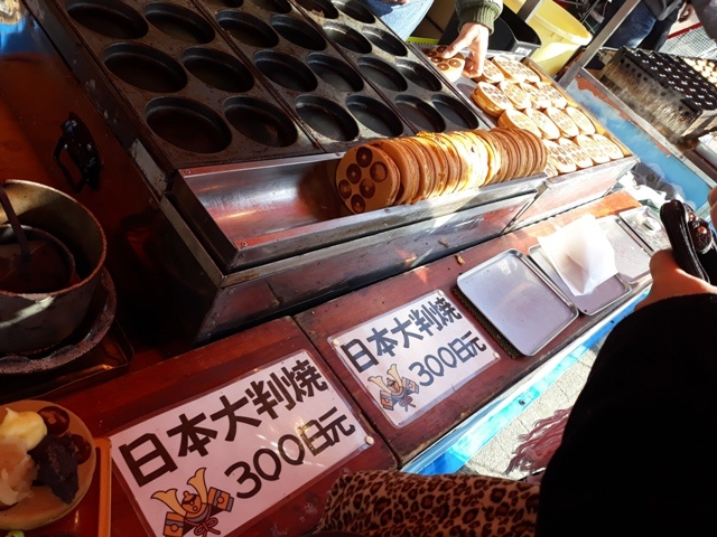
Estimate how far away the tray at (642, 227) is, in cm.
166.4
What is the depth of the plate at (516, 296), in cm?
108.7
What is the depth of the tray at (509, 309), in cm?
108.7
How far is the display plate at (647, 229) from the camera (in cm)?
166.4
